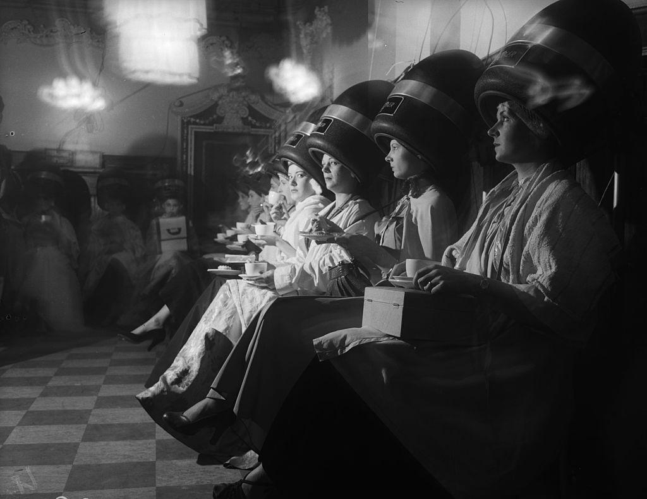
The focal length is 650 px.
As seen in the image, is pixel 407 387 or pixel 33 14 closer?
pixel 407 387

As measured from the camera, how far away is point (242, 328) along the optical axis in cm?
276

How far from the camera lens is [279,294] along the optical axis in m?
2.91

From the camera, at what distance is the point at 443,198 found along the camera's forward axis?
2.30 metres

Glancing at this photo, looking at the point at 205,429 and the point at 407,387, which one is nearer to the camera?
the point at 407,387

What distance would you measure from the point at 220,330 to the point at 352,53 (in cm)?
151

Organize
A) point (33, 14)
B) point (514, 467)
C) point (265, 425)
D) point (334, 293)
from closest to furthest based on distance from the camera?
point (514, 467), point (265, 425), point (334, 293), point (33, 14)

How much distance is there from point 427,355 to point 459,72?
1090 mm

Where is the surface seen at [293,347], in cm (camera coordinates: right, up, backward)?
(-8, -27, -182)

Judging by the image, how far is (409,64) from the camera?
2719mm

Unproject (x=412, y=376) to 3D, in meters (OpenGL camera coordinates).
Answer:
(0.21, -0.30, -1.55)

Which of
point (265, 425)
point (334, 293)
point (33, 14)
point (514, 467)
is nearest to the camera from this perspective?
point (514, 467)

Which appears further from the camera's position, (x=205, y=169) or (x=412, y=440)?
(x=205, y=169)

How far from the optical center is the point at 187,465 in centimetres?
243

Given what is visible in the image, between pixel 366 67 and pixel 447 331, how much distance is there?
188 cm

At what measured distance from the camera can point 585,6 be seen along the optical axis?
4.98ft

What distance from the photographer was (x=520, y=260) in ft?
5.14

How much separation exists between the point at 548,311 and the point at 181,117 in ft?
12.7

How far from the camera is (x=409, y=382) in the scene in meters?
1.54

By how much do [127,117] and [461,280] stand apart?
390cm

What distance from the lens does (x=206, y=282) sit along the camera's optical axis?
4879 millimetres

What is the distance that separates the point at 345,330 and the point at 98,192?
4.04 metres

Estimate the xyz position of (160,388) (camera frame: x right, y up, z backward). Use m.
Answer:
(-0.67, -0.57, -2.67)
